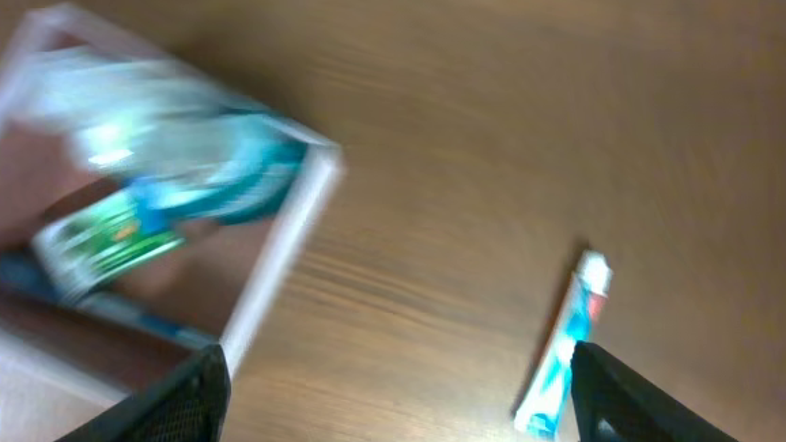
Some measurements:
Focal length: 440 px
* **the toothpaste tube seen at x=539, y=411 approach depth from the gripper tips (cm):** 17.6
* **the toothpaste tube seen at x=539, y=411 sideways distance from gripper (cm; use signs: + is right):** 11.7
